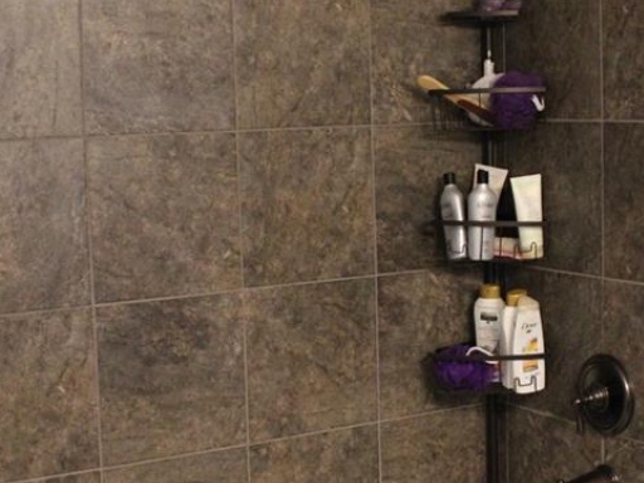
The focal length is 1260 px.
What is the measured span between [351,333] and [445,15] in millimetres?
763

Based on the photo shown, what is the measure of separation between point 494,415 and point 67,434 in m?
1.04

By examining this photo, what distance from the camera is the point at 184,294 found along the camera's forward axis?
2634mm

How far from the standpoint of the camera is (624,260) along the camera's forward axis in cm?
261

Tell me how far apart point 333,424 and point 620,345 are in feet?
2.17

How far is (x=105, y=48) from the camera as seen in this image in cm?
252

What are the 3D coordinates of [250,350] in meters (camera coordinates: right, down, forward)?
(-0.15, 0.23, 2.72)

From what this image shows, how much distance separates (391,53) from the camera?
2.85 m

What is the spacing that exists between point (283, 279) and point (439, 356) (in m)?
0.41

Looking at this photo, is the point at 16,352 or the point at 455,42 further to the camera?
the point at 455,42

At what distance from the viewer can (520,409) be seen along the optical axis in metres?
2.95

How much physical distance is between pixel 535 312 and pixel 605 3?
0.69 m

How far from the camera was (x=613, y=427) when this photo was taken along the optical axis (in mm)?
2652

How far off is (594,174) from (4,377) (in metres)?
1.28

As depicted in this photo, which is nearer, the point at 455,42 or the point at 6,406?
the point at 6,406

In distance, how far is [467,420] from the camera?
3014mm

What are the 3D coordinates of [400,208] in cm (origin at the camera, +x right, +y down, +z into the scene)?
(18, -8, 289)

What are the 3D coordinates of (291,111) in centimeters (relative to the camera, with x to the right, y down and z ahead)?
(-7, -28, 273)

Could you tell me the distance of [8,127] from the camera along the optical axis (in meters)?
2.44

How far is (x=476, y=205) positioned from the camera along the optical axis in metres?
2.81
